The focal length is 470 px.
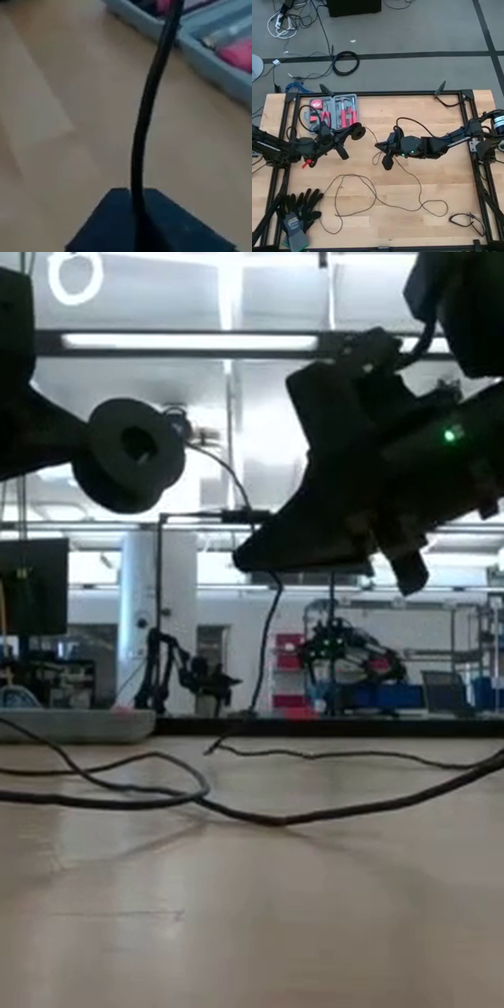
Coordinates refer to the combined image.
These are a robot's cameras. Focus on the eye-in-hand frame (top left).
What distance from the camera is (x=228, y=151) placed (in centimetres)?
27.9

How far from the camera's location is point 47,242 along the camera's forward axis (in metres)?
0.246

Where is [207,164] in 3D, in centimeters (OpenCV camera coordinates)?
(4.6, 2.2, 27.3)

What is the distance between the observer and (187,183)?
10.42 inches

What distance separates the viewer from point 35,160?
0.966 feet

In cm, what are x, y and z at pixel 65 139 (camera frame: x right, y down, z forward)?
(-4.0, 0.9, 30.5)

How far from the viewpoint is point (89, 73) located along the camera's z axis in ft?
1.180

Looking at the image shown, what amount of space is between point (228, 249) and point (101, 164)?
0.691 ft

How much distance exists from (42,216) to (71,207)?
0.055 ft

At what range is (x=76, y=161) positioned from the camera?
0.289 meters

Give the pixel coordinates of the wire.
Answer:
(154, 80)

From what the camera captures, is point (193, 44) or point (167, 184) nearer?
point (167, 184)

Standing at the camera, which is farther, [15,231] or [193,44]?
[193,44]

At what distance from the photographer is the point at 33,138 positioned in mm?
310

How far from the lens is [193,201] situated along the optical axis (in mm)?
255

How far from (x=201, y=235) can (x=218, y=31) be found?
0.277 m

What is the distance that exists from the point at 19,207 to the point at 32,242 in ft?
0.087
